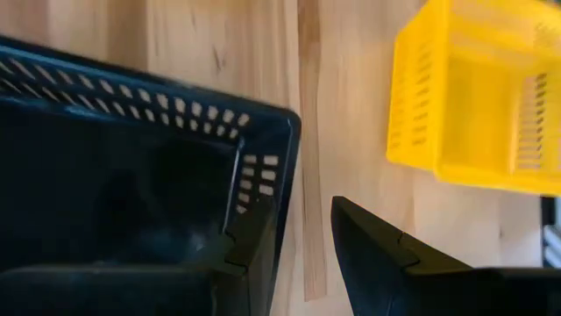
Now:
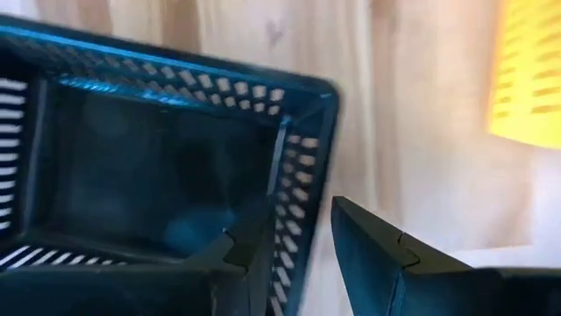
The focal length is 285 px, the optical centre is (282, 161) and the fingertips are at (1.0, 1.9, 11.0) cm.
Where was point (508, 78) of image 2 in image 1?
[399, 118]
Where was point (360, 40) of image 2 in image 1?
[291, 77]
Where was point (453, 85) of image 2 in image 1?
[361, 120]
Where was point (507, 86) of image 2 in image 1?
[398, 124]
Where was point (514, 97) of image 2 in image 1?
[403, 132]
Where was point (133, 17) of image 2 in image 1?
[75, 31]
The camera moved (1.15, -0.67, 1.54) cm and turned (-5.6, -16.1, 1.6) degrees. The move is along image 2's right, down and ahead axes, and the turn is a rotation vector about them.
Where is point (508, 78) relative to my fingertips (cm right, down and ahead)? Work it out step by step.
In image 1: (399, 118)
Lens distortion: small
Corrected for the turn = (399, 118) rotated by (5.6, 16.1, -1.6) degrees = (510, 73)
Parallax in y = 73 - 78 = -5 px, too small to triangulate
Estimated depth ≈ 14.0 cm
Right of the camera ≈ 11.3 cm
Down from the camera ≈ -4.1 cm
From the fingertips = (right, down, depth) - fingertips = (11.3, -4.1, 14.0) - (1.0, 1.9, 11.0) = (10.3, -6.0, 3.0) cm
Between the fingers? no
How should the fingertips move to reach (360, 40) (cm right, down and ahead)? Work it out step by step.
In image 1: (291, 77)
Lens distortion: small
Corrected for the turn = (291, 77) rotated by (5.6, 16.1, -1.6) degrees = (373, 39)
Parallax in x = 373 - 360 = 13 px
Pixels from centre = 373 - 282 = 91 px
Depth = (focal length · move right - pixels from centre · move ahead) / parallax = (285 · 1.15 - 91 · 1.54) / 13 = (327.75 - 140.14) / 13 = 187.61 / 13 = 14.4 cm
Right of the camera = (x - centre x) · depth / focal length = (360 - 282) · 14.4 / 285 = 3.9 cm
Down from the camera = (y - centre y) · depth / focal length = (40 - 161) · 14.4 / 285 = -6.1 cm
From the fingertips = (right, down, depth) - fingertips = (3.9, -6.1, 14.4) - (1.0, 1.9, 11.0) = (2.9, -8.0, 3.4) cm
Between the fingers? no
